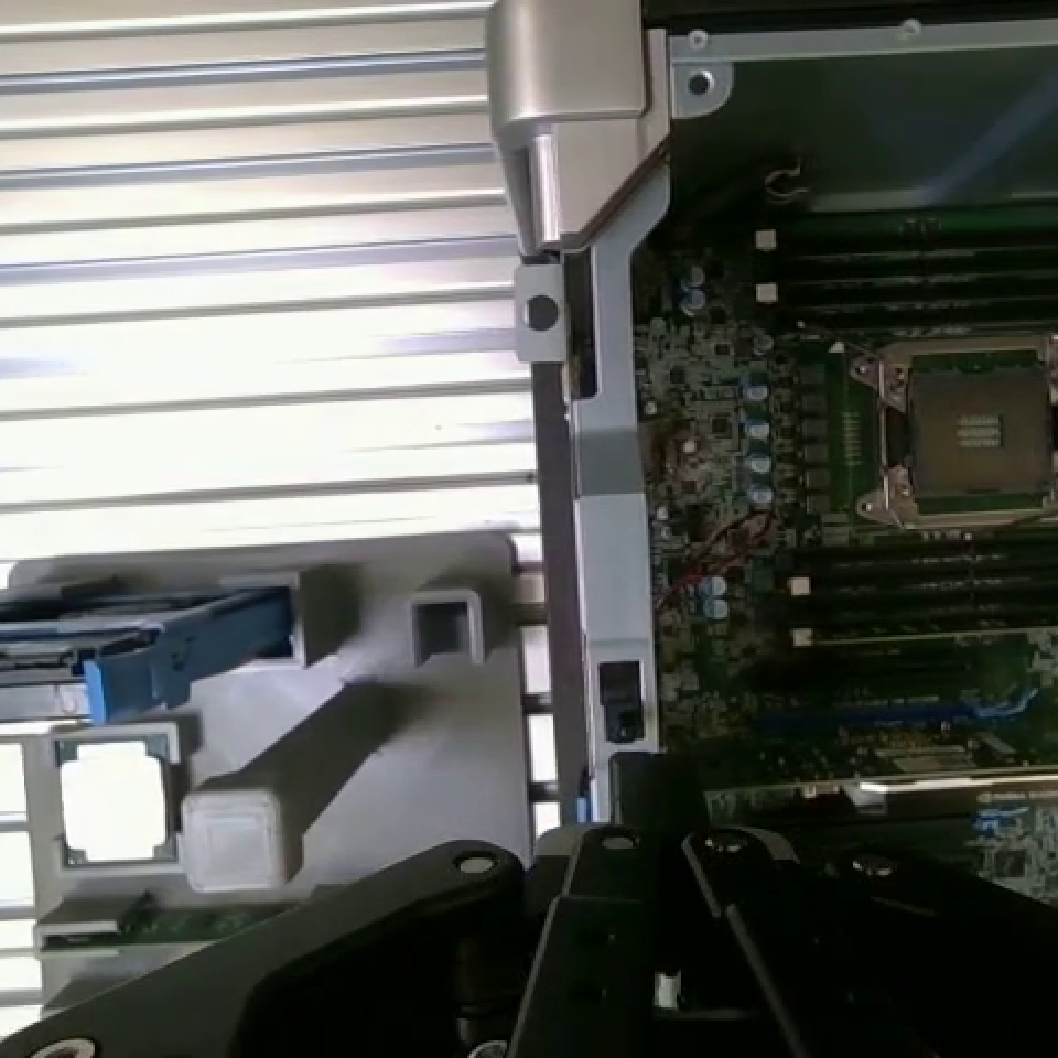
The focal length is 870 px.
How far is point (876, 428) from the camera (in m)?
0.35
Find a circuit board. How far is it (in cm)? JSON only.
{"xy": [900, 596], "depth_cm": 35.4}
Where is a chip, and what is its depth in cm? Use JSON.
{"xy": [981, 435], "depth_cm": 35.4}
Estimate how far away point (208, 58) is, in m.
0.37
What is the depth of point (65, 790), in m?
0.36
